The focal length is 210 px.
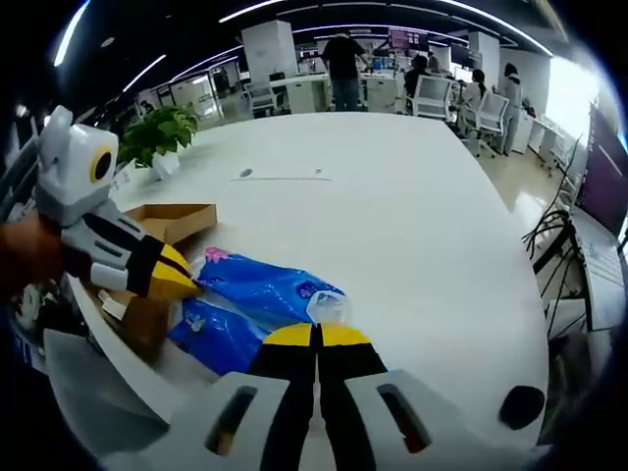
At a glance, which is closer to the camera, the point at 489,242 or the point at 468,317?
the point at 468,317

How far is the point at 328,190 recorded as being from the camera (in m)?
0.441

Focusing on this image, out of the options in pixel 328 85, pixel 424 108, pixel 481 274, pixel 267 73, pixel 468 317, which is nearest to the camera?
pixel 468 317

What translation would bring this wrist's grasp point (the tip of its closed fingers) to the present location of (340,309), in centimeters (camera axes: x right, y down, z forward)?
(0.6, -0.3, 0.5)

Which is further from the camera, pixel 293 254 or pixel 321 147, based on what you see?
pixel 321 147

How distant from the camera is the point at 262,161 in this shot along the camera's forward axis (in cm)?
59.1

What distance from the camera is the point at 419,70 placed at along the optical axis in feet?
5.066

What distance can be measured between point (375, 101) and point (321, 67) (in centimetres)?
291.9

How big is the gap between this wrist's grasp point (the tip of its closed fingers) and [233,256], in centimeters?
8.9

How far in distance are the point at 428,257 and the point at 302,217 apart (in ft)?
0.778

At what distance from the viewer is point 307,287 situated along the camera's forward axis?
0.443 feet

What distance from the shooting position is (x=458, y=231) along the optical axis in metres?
0.317

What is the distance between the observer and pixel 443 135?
61.6cm

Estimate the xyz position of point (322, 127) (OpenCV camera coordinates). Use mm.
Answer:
(31, -415, 743)

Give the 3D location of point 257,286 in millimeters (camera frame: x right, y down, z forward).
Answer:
(-39, 37, 136)

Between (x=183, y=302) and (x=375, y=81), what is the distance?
121.86 inches

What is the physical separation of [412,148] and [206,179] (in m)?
0.652

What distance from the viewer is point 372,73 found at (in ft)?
8.072

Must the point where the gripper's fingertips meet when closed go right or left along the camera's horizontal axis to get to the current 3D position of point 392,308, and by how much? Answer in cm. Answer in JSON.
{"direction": "right", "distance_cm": 9.3}

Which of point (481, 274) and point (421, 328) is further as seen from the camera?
point (481, 274)

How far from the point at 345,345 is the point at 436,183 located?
46.4 cm

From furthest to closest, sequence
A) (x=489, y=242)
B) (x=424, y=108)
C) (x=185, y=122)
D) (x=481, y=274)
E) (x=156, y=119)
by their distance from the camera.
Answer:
(x=424, y=108) → (x=185, y=122) → (x=156, y=119) → (x=489, y=242) → (x=481, y=274)

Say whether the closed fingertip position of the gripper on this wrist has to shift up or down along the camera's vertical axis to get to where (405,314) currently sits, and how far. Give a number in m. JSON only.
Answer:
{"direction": "down", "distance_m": 0.054}

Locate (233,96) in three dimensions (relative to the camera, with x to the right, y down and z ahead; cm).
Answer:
(-218.7, -363.0, 436.5)

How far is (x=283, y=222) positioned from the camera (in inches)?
15.41

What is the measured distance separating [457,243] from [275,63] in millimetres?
5667

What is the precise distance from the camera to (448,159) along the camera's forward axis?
492 mm
